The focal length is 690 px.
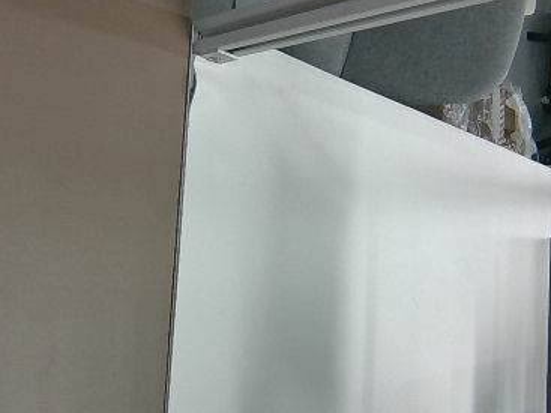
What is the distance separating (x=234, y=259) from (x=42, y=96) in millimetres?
211

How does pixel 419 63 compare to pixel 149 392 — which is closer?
pixel 149 392

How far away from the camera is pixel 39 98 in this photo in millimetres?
432

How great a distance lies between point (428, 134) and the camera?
33.21 inches

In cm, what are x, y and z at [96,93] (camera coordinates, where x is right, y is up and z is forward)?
(-12.2, 7.7, 46.6)

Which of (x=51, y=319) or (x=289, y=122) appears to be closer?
(x=51, y=319)

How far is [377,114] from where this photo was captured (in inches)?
29.94

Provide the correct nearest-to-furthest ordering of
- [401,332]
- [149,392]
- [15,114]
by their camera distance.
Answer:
1. [15,114]
2. [149,392]
3. [401,332]

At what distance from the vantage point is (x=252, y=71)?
1.976 ft

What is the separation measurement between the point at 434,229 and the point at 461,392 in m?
0.20

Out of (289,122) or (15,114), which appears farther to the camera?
(289,122)

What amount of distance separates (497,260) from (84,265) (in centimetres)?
66.0

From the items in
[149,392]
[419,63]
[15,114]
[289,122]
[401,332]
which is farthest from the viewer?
[419,63]

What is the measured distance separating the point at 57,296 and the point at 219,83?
0.23 meters

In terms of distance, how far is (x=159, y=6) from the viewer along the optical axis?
51.1 cm

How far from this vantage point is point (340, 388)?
67.0 centimetres

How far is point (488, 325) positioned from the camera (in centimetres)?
92.7

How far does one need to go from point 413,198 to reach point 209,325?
352 millimetres

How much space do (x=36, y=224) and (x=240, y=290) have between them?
19.8cm

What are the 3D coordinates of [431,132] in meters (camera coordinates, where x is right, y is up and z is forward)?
(0.185, 0.088, 0.850)

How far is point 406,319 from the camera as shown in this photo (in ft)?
2.53

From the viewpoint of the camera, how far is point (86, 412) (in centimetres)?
44.5

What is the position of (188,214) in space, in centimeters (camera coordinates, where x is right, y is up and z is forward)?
(-6.7, -0.6, 53.0)
